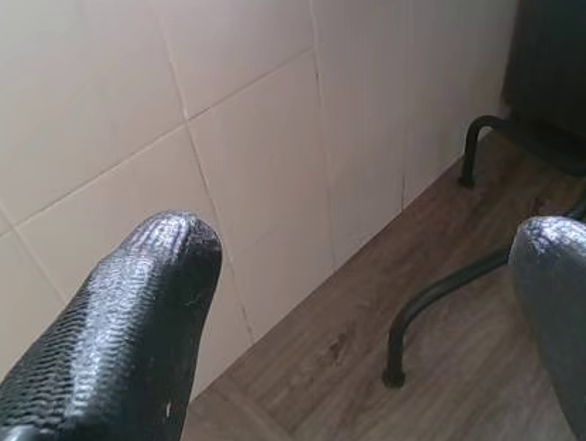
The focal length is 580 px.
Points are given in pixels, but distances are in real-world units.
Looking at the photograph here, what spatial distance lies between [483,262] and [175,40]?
1.530 feet

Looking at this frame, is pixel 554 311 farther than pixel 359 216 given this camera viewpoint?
No

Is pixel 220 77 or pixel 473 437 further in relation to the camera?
pixel 473 437

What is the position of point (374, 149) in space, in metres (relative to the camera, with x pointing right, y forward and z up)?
(0.129, 0.891, 0.113)

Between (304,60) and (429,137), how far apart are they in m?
0.38

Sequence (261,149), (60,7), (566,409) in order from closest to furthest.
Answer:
(566,409) < (60,7) < (261,149)

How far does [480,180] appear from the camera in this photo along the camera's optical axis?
3.549 feet

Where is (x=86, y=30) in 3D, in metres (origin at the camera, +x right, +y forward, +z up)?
(-0.178, 0.490, 0.164)

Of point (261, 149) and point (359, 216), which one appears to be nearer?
point (261, 149)

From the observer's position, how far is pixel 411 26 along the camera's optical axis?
0.80 metres

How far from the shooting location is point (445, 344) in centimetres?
88.2

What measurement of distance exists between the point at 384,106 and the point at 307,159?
0.16 m

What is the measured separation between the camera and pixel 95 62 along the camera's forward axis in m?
0.51

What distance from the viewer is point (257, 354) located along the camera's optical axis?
0.92m

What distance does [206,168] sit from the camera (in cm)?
66.5

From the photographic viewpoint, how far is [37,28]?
464 mm

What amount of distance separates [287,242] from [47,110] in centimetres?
43.0

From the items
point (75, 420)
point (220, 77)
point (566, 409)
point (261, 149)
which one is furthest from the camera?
point (261, 149)

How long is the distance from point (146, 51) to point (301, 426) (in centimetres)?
56.5

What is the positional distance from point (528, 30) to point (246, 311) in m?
0.70

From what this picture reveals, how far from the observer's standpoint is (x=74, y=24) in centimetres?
48.0

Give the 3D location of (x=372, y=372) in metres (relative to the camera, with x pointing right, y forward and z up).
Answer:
(0.120, 0.873, -0.227)

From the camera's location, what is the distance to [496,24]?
96.0 cm
